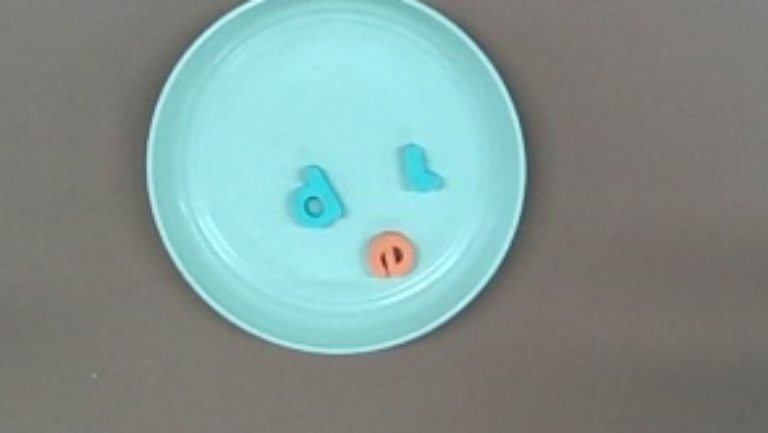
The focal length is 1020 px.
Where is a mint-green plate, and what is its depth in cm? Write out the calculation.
Position in the image: (326, 77)
Opposite edges: (203, 35), (468, 300)
Size in pixels = √((468 − 203)² + (300 − 35)²) = 375 px
True size ≈ 19.8 cm
Distance from the camera = focal length × true size ÷ size in pixels = 1020 × 19.8 ÷ 375 = 53.9 cm
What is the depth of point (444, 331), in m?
0.575
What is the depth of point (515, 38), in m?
0.546
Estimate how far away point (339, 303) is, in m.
0.563
